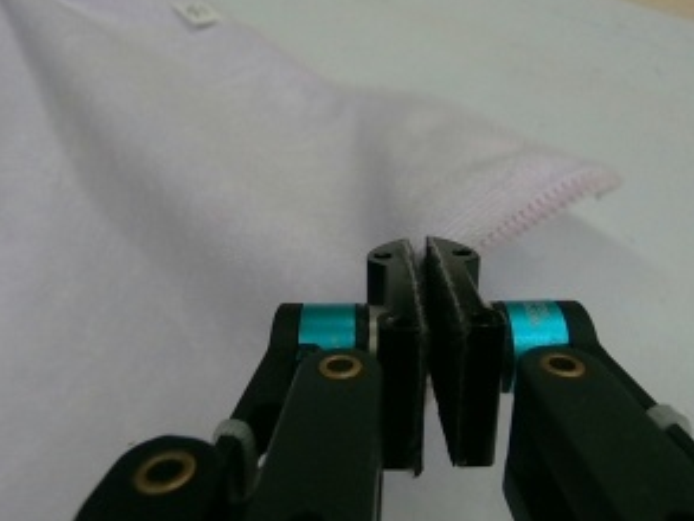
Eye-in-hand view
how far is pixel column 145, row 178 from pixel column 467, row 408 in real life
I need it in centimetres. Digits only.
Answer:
17.3
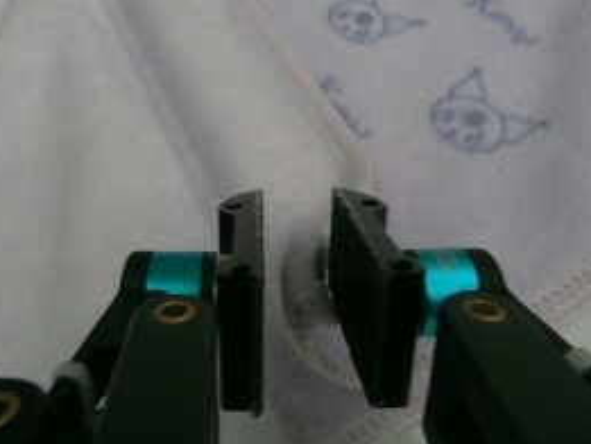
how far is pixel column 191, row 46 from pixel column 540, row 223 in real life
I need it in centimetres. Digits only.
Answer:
12.7
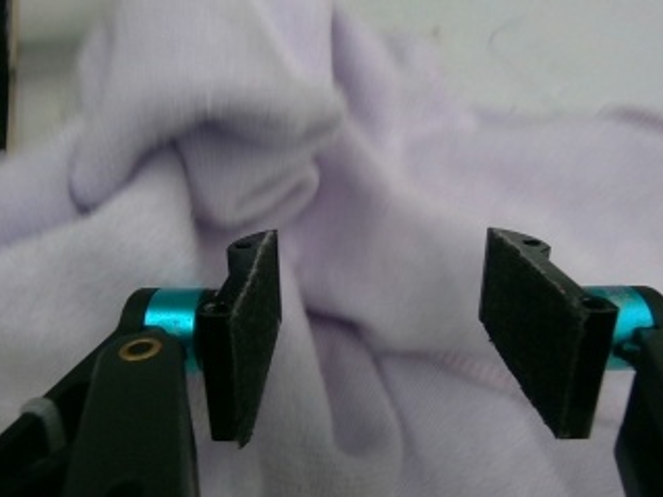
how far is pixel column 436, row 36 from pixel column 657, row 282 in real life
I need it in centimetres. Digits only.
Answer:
20.8
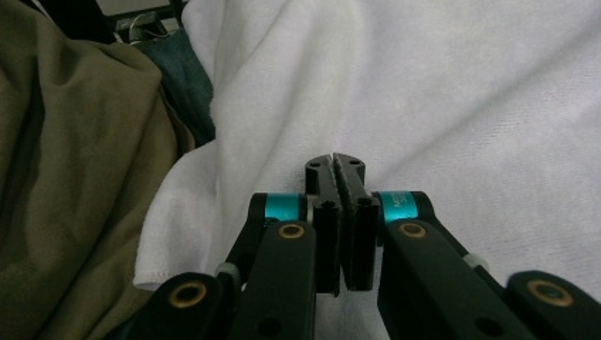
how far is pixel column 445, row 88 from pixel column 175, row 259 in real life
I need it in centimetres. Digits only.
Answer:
16.7
